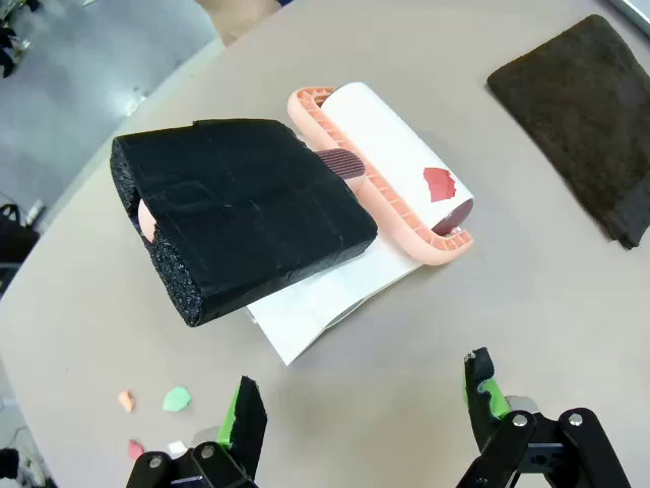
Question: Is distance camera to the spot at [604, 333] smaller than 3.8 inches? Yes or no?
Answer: no

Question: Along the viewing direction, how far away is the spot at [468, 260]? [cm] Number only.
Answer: 22.9

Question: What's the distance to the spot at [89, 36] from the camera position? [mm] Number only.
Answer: 1157

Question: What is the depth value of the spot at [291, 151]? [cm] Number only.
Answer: 15.5

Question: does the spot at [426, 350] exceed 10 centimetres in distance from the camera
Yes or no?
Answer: yes

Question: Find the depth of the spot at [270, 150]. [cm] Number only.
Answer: 14.8

